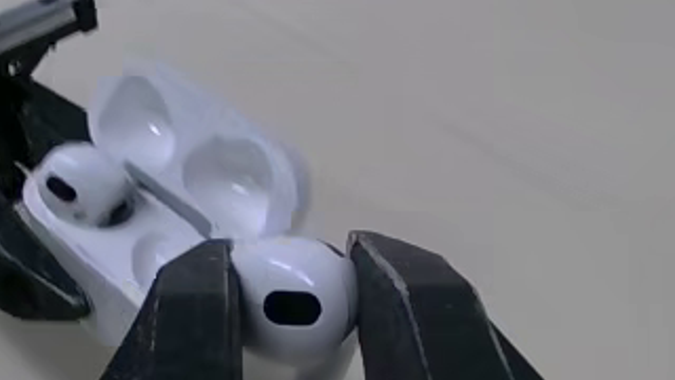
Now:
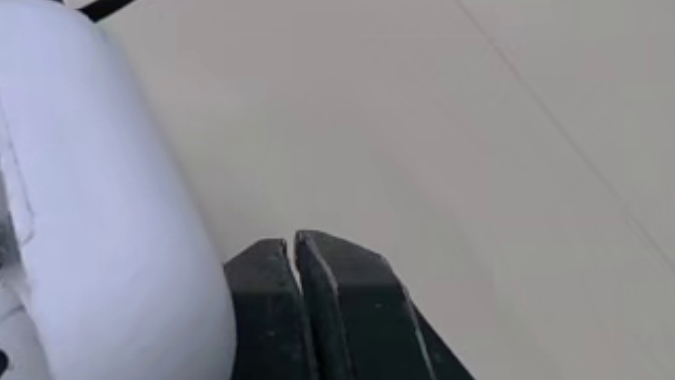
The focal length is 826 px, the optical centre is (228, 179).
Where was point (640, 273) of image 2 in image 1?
[465, 158]
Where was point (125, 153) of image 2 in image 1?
moved
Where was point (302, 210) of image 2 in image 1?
hidden
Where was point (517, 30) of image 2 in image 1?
[313, 18]
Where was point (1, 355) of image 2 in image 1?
moved
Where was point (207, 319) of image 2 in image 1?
moved
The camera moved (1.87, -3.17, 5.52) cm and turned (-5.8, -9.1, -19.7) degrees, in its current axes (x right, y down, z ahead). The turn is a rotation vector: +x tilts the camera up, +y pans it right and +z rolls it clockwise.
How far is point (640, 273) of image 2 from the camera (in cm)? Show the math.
Same point in image 1: (465, 158)
Lens distortion: small
With the camera's turn undone = (465, 158) rotated by (5.8, 9.1, 19.7) degrees = (621, 182)
Disparity in y = 182 − 273 = -91 px
Pixels from centre = 182 − 179 = 3 px
Depth = (focal length × move down − pixels from centre × move ahead) / disparity = (826 × (-3.17) − 3 × 5.52) / (-91) = (-2618.42 − 16.56) / (-91) = -2634.98 / (-91) = 29.0 cm
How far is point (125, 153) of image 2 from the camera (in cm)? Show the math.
Same point in image 1: it moved, so can't triangulate
Estimated depth ≈ 6.7 cm
